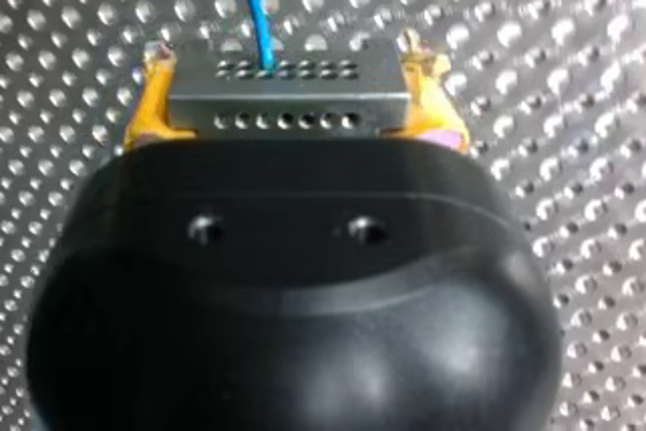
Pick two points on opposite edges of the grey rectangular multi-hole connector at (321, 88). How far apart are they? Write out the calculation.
Actual size: about 4.7 cm
Edge pixels: (172, 88), (405, 88)
Size in the image = 405 - 172 = 233 px
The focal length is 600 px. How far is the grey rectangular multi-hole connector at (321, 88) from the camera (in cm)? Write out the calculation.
Distance = focal length * actual size / size in the image = 600 * 4.7 / 233 = 12.1 cm
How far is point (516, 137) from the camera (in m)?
0.27
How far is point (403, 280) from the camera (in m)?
0.07
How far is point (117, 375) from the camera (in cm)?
7.0
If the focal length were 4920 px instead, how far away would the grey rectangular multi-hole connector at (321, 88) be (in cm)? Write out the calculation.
Distance = focal length * actual size / size in the image = 4920 * 4.7 / 233 = 99.2 cm
